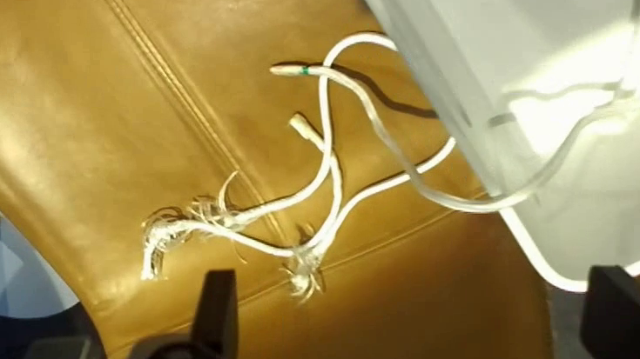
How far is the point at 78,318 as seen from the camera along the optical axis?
1.570 meters

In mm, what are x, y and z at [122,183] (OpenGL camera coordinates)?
(-174, -4, -559)

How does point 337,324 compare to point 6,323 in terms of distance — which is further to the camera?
point 6,323

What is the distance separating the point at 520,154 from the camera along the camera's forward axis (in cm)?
47.6

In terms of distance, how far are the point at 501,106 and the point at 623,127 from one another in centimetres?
8.2

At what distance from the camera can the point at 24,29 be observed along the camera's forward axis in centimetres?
52.2

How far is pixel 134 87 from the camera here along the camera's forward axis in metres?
0.528

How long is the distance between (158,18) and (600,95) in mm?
331

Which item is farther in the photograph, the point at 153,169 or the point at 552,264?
the point at 153,169

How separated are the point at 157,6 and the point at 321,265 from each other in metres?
0.244

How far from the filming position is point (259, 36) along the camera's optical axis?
0.496 m

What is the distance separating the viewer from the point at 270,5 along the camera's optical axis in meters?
0.484

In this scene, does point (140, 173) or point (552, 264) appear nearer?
point (552, 264)

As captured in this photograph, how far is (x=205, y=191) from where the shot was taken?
551mm

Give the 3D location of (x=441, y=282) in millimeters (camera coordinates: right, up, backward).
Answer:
(83, -72, -438)

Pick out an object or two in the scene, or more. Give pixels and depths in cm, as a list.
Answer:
- tan seat (91,148): 55.1 cm

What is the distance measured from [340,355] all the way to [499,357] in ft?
0.428

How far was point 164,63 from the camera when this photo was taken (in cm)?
51.7
